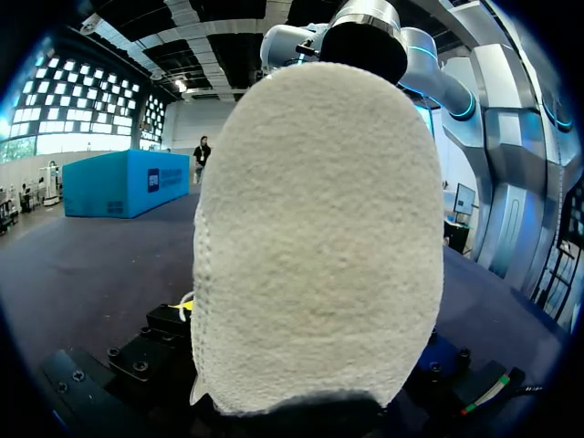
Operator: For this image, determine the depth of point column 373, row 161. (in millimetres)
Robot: 40mm
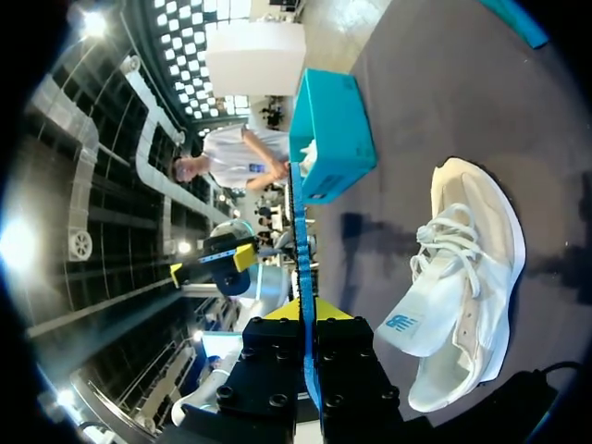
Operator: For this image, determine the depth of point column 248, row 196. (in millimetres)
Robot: 7259mm
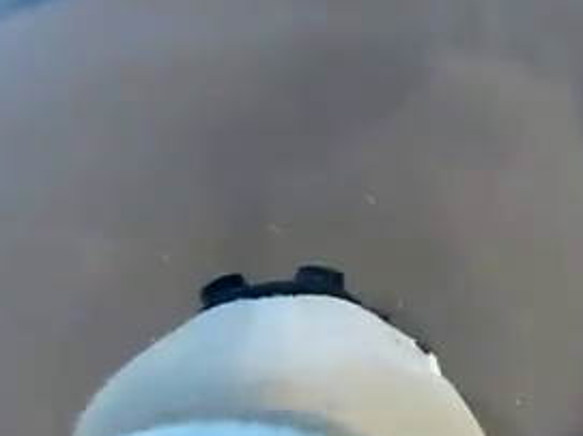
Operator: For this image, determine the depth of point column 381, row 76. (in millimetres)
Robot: 191mm
